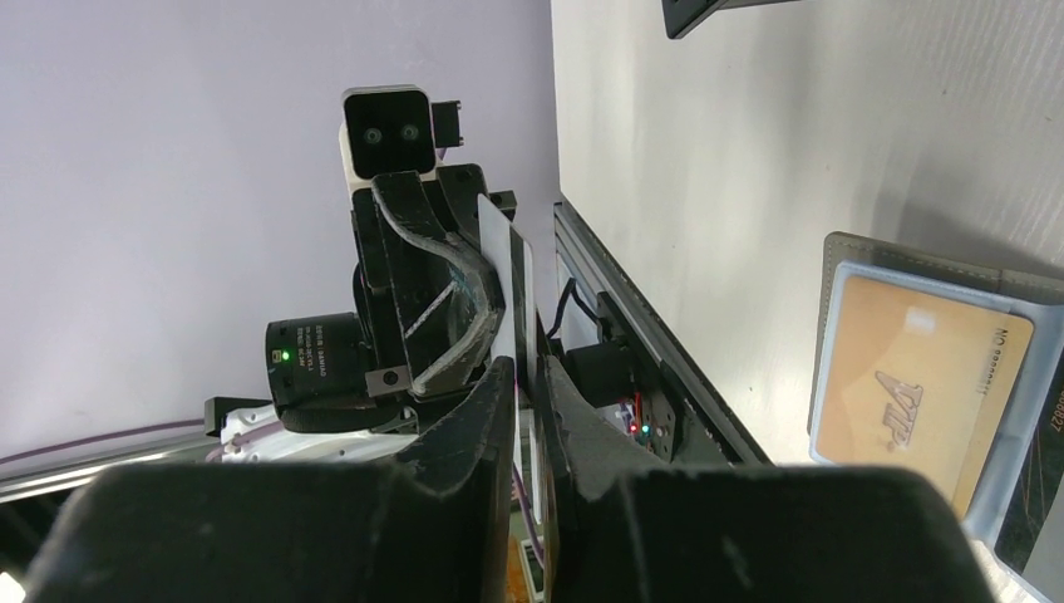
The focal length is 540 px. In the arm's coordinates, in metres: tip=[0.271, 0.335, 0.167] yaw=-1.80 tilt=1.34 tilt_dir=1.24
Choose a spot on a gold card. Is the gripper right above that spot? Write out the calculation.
Gold card: at (929, 351)
Going straight down, the gripper lands at: (949, 286)
Gap right in the picture: about 0.009 m (measured parallel to the ground, though from here the point appears left of the landing spot)
Gap up in the picture: about -0.022 m
Picture right, in the arm's axes = (cos(yaw), sin(yaw)) = (cos(-1.80), sin(-1.80)) = (-0.227, -0.974)
Picture up, in the arm's axes = (-sin(yaw), cos(yaw)) = (0.974, -0.227)
Move = gap right * picture right + gap up * picture up = 0.009 * (-0.227, -0.974) + (-0.022) * (0.974, -0.227) = (-0.023, -0.004) m
New position = tip + move = (0.271, 0.335) + (-0.023, -0.004) = (0.248, 0.331) m
Length of the move = sqrt((-0.023)^2 + (-0.004)^2) = 0.023 m
Lined up (within 0.02 m)? 0.023 >= 0.02, so no
